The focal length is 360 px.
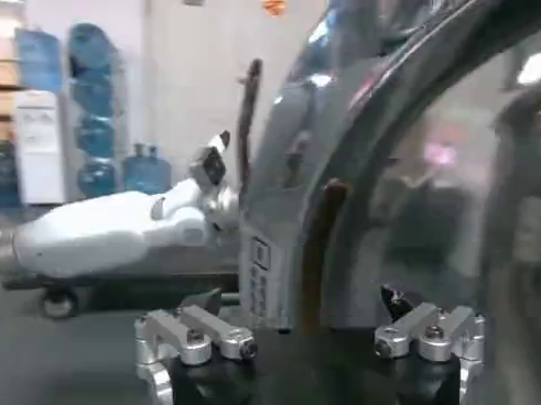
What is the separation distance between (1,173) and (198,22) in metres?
1.954

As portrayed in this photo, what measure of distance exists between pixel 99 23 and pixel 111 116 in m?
0.784

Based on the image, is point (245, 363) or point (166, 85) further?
point (166, 85)

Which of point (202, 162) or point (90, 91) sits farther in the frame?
point (90, 91)

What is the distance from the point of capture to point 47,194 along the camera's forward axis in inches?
109.50

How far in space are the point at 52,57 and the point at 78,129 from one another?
0.561m

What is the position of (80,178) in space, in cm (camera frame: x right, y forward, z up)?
(-145.0, 280.6, 18.1)

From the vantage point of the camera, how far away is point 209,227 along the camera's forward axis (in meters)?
0.445

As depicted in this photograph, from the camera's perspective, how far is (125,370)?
78.7 cm

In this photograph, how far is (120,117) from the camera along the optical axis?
2937mm

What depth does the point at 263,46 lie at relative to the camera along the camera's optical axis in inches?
123.85

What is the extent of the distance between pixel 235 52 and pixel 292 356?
329.1 centimetres

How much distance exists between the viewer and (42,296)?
1.138 m

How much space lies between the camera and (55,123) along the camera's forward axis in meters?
2.695

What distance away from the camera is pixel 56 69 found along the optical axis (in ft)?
9.003

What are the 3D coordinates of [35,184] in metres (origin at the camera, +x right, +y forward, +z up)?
(-1.760, 2.753, 0.136)

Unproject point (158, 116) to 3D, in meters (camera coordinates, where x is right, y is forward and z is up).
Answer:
(-0.952, 3.104, 0.734)

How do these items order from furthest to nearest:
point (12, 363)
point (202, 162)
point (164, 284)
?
point (164, 284) → point (12, 363) → point (202, 162)

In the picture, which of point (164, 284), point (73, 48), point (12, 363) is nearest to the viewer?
point (12, 363)

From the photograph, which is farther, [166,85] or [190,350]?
[166,85]

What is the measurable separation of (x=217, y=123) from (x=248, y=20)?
910 millimetres

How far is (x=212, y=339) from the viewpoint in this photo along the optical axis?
0.136 m
